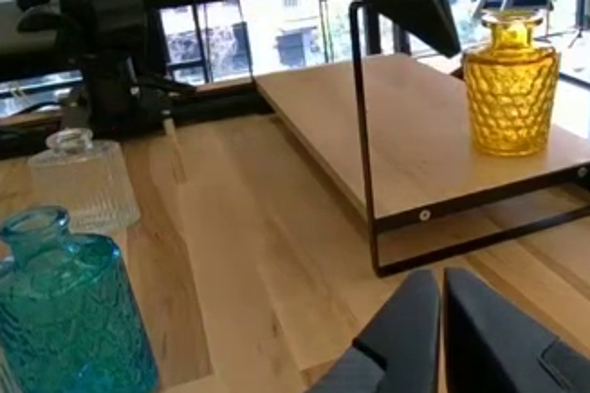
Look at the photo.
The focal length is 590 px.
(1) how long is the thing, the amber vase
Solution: 4.3 inches
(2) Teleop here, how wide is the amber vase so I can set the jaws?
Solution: 2.7 inches
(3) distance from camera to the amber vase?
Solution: 17.0 inches
